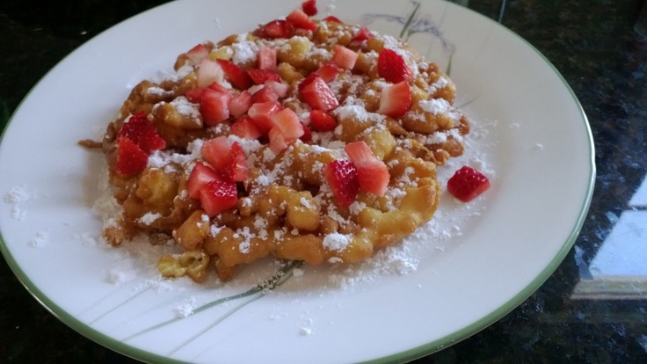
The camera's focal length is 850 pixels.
> Tell me the distance from the viewpoint to the funnel cake at column 281, row 147.
360 millimetres.
> Find which of the spot at column 250, row 313 and the spot at column 303, row 106 lies farther from the camera.
The spot at column 303, row 106.
> How far away does the spot at column 102, row 260 sit from the point where this was shot?
333 millimetres.
